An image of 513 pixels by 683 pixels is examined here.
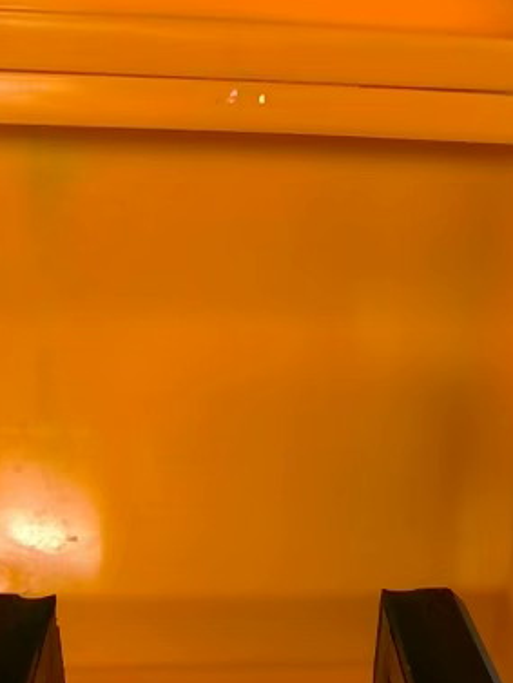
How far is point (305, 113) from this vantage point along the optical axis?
0.700 ft

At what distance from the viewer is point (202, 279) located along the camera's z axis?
29.5 cm

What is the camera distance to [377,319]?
310 millimetres

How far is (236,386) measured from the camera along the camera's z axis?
1.032ft

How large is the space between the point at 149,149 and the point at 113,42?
7.3cm

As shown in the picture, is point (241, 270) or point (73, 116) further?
point (241, 270)

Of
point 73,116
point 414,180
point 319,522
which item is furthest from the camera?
point 319,522

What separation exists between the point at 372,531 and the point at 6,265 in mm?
209

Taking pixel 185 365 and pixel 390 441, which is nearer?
pixel 185 365

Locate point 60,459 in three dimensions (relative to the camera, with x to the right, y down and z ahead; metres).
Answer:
(-0.087, 0.052, 0.319)

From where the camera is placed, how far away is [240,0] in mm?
256

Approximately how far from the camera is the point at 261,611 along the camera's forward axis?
0.362m

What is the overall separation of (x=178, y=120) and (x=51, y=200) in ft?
0.287

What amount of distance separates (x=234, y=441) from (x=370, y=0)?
0.192 m

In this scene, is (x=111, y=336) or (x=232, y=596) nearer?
(x=111, y=336)

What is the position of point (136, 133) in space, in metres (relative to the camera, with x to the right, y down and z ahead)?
(-0.046, -0.081, 0.269)

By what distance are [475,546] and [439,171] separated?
0.615ft

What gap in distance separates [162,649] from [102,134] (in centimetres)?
25.2

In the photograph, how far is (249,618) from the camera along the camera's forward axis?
363 millimetres

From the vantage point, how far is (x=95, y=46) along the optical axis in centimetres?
20.0

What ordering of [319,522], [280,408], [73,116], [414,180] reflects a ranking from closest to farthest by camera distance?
[73,116] → [414,180] → [280,408] → [319,522]

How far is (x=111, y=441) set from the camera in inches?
12.52

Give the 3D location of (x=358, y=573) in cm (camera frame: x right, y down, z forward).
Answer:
(4.9, 11.3, 36.0)
